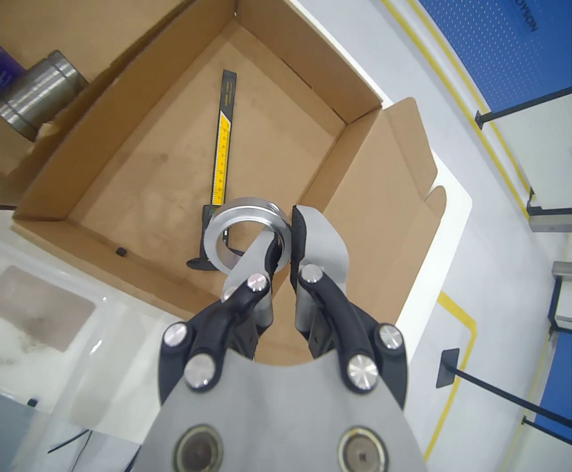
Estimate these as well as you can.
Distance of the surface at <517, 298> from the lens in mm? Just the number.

2154

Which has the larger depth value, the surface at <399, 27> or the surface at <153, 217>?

surface at <399, 27>

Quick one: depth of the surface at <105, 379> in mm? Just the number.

211

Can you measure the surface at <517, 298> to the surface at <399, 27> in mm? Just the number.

2904

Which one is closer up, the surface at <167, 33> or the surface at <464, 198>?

surface at <167, 33>

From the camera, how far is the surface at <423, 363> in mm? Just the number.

1534

